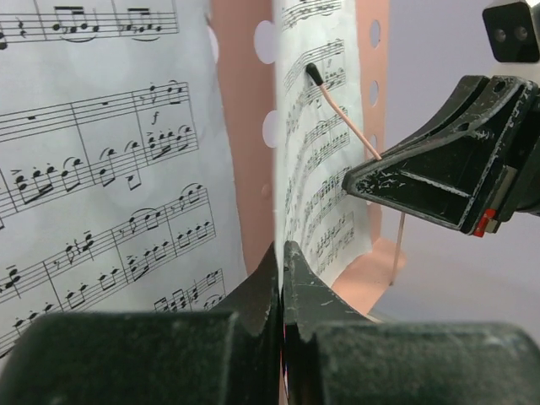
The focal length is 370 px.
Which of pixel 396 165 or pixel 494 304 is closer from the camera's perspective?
pixel 396 165

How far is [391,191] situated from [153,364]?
22.7cm

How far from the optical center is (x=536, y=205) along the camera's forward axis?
25.0 cm

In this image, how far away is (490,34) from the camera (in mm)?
249

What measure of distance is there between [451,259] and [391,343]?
2.790 ft

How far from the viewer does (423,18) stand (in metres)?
0.60

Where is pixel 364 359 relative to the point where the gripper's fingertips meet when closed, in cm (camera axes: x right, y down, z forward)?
(0.2, -0.5, -11.7)

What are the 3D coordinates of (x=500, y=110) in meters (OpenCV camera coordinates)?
(0.143, -0.057, 0.218)

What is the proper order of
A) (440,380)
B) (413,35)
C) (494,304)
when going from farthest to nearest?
(494,304), (413,35), (440,380)

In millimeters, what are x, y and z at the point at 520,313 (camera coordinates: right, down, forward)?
(529, 235, 743)

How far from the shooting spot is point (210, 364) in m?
0.03

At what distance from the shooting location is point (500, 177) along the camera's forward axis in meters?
0.22

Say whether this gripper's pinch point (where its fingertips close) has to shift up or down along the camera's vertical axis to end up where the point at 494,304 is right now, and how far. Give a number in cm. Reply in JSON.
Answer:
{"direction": "down", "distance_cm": 20.1}

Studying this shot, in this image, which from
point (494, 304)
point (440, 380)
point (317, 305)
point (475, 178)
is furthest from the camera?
point (494, 304)

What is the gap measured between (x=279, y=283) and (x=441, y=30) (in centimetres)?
64.8

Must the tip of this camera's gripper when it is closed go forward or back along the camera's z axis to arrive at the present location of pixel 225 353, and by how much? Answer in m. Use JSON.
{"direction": "back", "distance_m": 0.116}

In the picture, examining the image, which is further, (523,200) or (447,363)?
(523,200)

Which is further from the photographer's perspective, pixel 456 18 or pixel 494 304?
pixel 494 304

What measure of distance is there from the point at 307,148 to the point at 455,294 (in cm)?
76.2

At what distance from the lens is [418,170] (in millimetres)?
233

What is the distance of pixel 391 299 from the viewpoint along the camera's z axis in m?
0.91

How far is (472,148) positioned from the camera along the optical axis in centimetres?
22.9

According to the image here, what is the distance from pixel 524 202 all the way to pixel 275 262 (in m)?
0.22

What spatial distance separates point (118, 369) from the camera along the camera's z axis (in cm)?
3.2

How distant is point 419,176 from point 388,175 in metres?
0.02

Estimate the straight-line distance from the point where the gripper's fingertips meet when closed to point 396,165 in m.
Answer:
0.12

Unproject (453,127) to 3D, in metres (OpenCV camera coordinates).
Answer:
(0.118, -0.048, 0.229)
